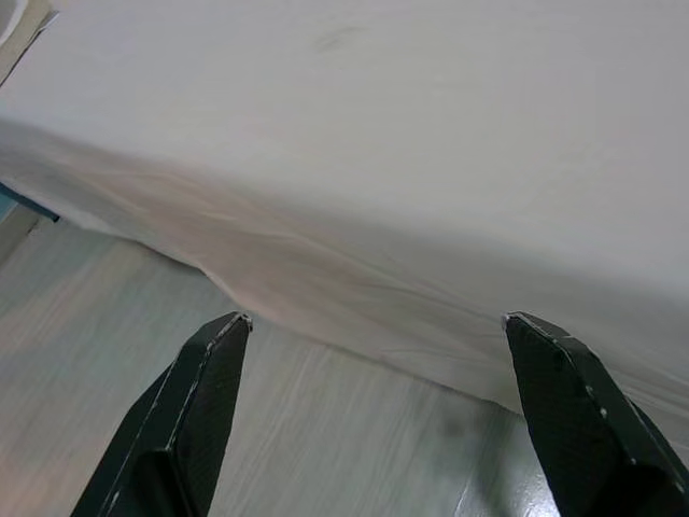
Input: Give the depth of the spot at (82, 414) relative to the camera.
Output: 87.3 centimetres
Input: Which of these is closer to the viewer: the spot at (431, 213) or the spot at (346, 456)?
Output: the spot at (431, 213)
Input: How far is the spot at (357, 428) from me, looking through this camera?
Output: 65.5 centimetres
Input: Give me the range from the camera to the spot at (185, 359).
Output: 8.4 centimetres
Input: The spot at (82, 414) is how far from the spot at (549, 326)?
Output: 101.1 centimetres
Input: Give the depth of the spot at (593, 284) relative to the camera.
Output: 19.3 centimetres
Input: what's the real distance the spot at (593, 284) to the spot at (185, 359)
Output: 17.8 centimetres
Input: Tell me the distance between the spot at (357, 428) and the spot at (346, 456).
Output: 4.2 centimetres
